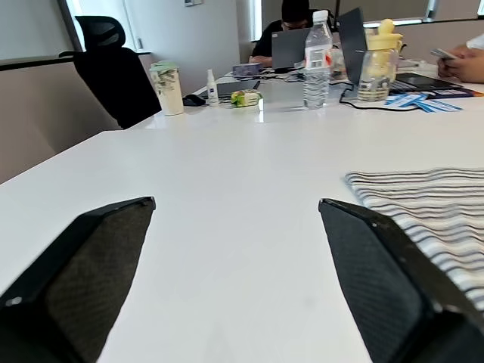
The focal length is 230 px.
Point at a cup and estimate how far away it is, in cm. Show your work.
Location: (168, 86)
Edges: (155, 90), (180, 86)
Apparent size = √((180 − 155)² + (90 − 86)²) = 25 px
True size ≈ 7.9 cm
Distance = focal length × true size ÷ apparent size = 230 × 7.9 ÷ 25 = 72.7 cm
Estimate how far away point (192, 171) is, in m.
0.411
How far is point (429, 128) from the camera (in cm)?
44.6
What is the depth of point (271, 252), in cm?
23.3
